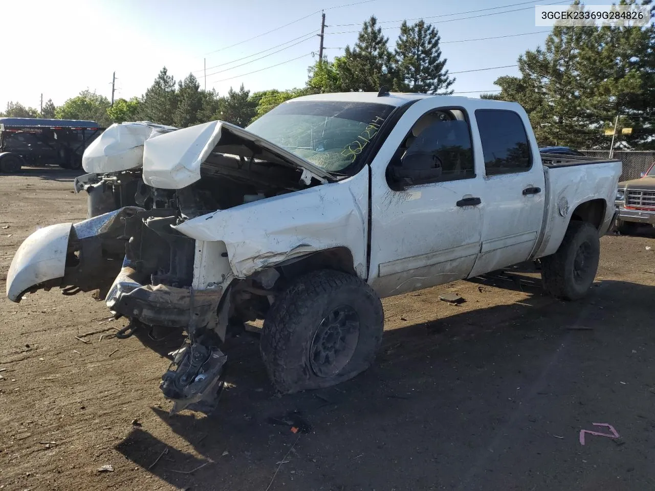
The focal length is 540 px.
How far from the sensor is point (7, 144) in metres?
26.0

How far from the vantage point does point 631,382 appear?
4.25m

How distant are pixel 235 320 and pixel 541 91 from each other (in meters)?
41.3

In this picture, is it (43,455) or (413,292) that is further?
(413,292)

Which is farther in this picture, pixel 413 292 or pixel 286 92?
pixel 286 92

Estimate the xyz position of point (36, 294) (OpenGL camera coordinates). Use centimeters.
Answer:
(-313, -53, -582)

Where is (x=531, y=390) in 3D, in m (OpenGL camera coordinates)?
(1.53, -1.09, -4.05)

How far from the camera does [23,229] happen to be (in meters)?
9.64

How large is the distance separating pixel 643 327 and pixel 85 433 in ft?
17.2

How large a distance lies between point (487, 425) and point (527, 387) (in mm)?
742

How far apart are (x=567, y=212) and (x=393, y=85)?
35.7 meters

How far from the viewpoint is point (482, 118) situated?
4805mm

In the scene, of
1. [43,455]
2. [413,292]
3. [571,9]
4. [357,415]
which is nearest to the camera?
[43,455]

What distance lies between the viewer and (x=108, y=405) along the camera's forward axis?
11.8 ft

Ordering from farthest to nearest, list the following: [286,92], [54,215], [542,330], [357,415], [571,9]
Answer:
[286,92] → [571,9] → [54,215] → [542,330] → [357,415]

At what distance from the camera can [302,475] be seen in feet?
9.62

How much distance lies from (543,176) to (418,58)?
41748mm

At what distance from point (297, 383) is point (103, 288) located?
1604 millimetres

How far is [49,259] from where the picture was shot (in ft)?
11.7

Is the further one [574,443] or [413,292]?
[413,292]

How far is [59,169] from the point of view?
2914cm

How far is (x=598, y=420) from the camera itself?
363cm

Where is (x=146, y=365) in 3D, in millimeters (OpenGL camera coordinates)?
(-1417, -940, -4246)
